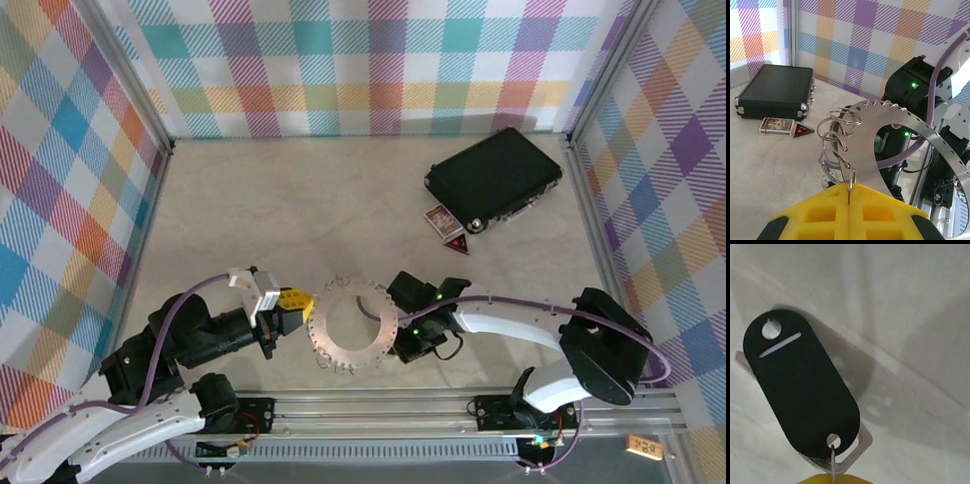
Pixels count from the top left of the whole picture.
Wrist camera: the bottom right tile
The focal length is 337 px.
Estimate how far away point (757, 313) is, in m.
0.111
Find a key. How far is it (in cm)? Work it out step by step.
Location: (803, 386)
Endpoints: (762, 314), (840, 453)
Apparent span = √((840 − 762)² + (453 − 314)²) = 159 px
Actual span ≈ 4.9 cm
Depth = focal length × actual span / apparent span = 337 × 4.9 / 159 = 10.4 cm
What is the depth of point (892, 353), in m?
0.101
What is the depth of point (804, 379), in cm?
9.6
